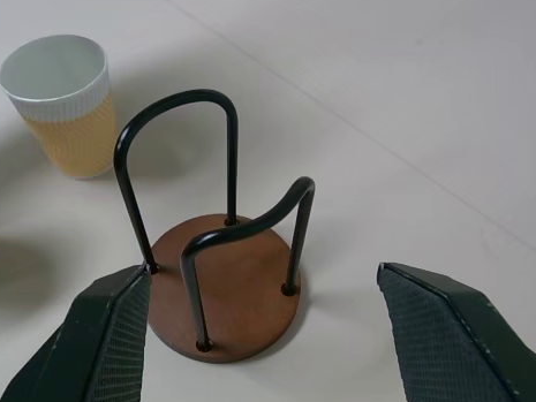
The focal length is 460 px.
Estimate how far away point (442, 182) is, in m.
0.349
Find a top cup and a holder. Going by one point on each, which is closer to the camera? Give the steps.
Top cup: at (54, 78), depth ≈ 33.2 cm
Holder: at (224, 305), depth ≈ 28.9 cm
Comparison: 28.9 < 33.2
Answer: holder
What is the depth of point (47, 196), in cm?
35.2
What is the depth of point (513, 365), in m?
0.064
